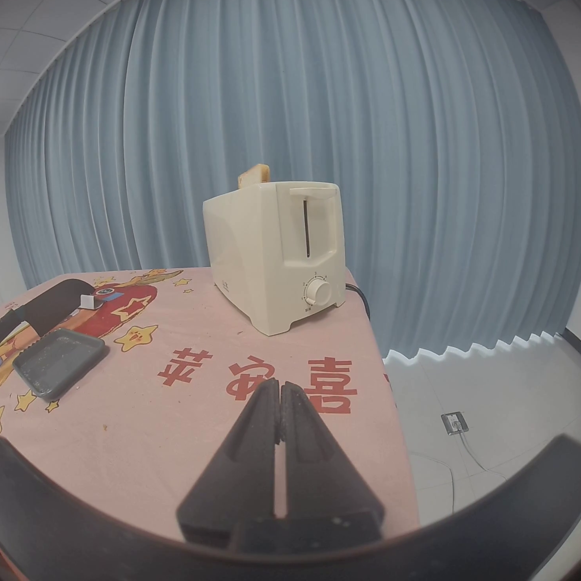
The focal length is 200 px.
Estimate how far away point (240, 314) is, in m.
0.27
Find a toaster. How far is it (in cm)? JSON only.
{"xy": [278, 257], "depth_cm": 20.0}
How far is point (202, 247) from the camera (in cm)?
101.8
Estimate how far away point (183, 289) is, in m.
0.38
